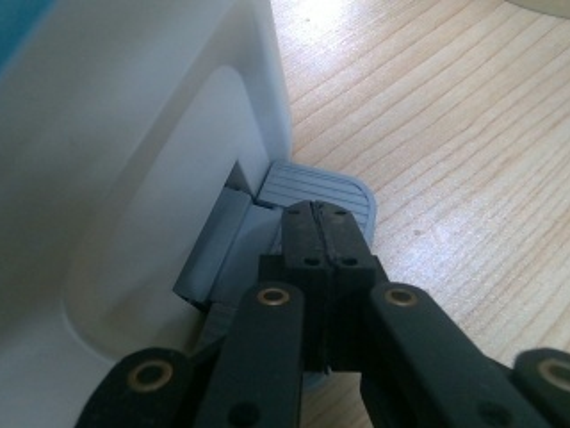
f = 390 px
Of the two, the spot at (289, 239) and the spot at (446, 184), the farther is the spot at (446, 184).
In the comparison between the spot at (219, 59) and the spot at (503, 302), the closer to the camera is the spot at (219, 59).
In camera coordinates, the spot at (282, 271) has a depth of 8.2 centimeters.
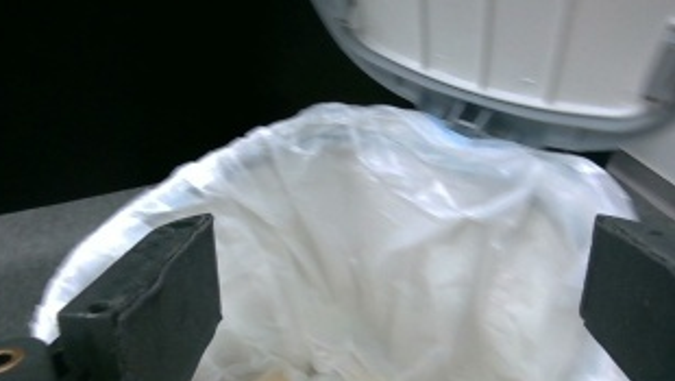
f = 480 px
Of the two, the spot at (227, 268) and the spot at (240, 59), the farther is the spot at (240, 59).
In the comparison between the spot at (379, 220) and the spot at (38, 257), the closer to the camera is the spot at (379, 220).
In camera coordinates, the spot at (595, 170) has a depth of 21.5 centimeters.
